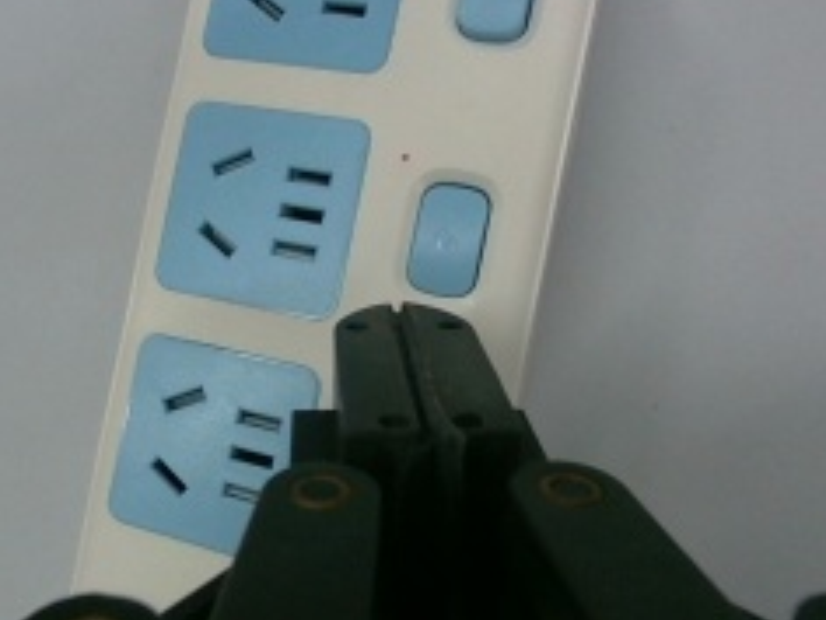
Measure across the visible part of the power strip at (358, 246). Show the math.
True size ≈ 7.0 cm
Endpoints: (150, 205), (542, 283)
Apparent size = sqrt((542 - 150)^2 + (283 - 205)^2) = 400 px
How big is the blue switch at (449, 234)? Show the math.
True size ≈ 1.8 cm
Endpoints: (437, 295), (459, 185)
Apparent size = sqrt((459 - 437)^2 + (295 - 185)^2) = 112 px
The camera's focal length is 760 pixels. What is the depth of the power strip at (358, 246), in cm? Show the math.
Depth = focal length * true size / apparent size = 760 * 7.0 / 400 = 13.3 cm
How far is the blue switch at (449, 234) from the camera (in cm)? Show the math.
Depth = focal length * true size / apparent size = 760 * 1.8 / 112 = 12.2 cm
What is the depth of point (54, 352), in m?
0.174
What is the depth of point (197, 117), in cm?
13.5
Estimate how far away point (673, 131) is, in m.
0.143
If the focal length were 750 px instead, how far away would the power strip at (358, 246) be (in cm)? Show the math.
Depth = focal length * true size / apparent size = 750 * 7.0 / 400 = 13.1 cm
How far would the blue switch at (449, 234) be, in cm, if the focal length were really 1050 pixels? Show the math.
Depth = focal length * true size / apparent size = 1050 * 1.8 / 112 = 16.9 cm
